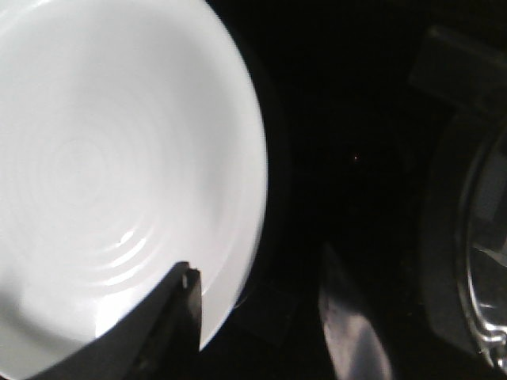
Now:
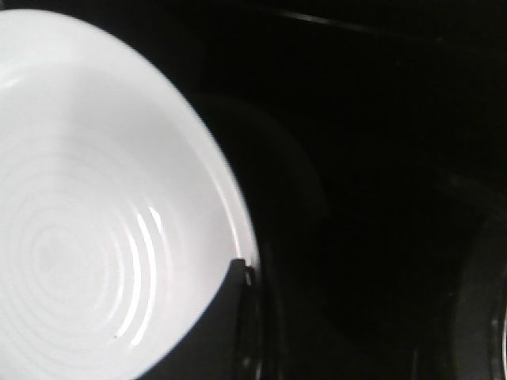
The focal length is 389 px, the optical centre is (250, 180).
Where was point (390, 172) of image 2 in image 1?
[362, 75]
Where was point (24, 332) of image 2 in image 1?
out of view
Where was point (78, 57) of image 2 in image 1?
out of view
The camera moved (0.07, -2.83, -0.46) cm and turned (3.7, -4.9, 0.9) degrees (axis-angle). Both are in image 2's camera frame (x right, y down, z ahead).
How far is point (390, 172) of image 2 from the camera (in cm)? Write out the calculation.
Match in image 1: (362, 75)
Lens distortion: small
Without the rotation = (362, 75) rotated by (-3.7, 4.9, -0.9) degrees = (395, 97)
Disparity in y = 97 - 172 = -75 px
Pixels from centre = 97 - 180 = -83 px
Depth = (focal length * move down - pixels from centre * move ahead) / disparity = (389 * (-2.83) - (-83) * (-0.46)) / (-75) = (-1100.87 - 38.18) / (-75) = -1139.05 / (-75) = 15.2 cm
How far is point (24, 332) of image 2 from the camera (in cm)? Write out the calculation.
Match in image 1: out of view, so can't triangulate
Depth by eye: about 14.1 cm
